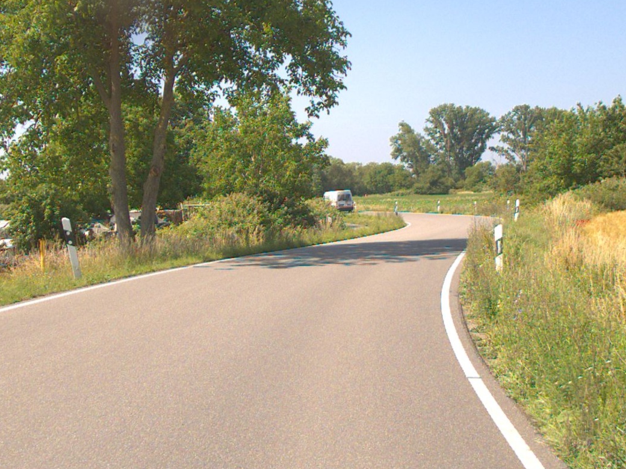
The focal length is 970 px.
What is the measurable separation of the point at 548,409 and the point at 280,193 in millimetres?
45049

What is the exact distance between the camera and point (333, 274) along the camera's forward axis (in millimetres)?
18612

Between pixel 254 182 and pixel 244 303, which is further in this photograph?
pixel 254 182

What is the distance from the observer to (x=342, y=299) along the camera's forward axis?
47.8 feet

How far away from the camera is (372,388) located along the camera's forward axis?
25.8ft

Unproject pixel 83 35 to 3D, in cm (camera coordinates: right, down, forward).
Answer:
(-604, -500, 2536)

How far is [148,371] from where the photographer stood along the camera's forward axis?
832cm

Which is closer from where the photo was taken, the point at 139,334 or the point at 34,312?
the point at 139,334

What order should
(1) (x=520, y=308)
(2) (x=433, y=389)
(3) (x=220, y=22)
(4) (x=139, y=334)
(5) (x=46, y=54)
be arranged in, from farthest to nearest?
(3) (x=220, y=22), (5) (x=46, y=54), (4) (x=139, y=334), (1) (x=520, y=308), (2) (x=433, y=389)

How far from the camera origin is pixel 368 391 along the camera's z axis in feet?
25.6

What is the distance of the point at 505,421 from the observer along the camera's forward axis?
684 cm

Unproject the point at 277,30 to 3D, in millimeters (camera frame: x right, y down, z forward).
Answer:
(-1035, -5679, 28164)

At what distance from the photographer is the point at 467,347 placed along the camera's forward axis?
33.3 feet

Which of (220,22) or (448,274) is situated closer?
(448,274)

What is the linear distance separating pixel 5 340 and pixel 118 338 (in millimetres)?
1129

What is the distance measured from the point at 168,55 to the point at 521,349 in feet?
66.1

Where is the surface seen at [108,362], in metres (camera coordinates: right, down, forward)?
(-1.83, 1.09, 8.71)

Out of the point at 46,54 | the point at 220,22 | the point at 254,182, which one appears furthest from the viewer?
the point at 254,182

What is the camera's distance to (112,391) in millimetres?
7507

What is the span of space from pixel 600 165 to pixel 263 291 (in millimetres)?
48712

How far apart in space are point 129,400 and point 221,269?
12992 millimetres

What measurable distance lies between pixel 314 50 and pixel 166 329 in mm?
17426

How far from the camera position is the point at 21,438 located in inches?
237
